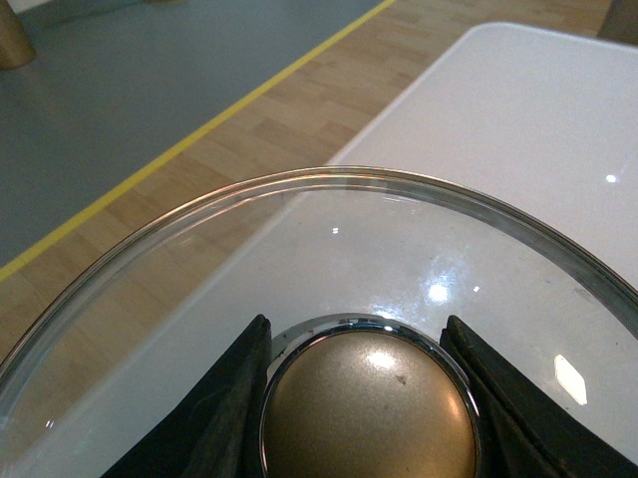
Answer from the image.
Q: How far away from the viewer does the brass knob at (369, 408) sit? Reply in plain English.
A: I'd estimate 76 millimeters.
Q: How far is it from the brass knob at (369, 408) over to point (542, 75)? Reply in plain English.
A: About 492 millimeters apart.
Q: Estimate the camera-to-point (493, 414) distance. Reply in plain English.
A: About 72 millimeters.
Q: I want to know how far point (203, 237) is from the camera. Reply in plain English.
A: I'd estimate 173 millimeters.
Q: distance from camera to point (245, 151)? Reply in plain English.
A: Roughly 1617 millimeters from the viewpoint.
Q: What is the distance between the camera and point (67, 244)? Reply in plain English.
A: Its depth is about 1352 millimeters.
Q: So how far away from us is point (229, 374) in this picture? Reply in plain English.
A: I'd say 72 millimeters.
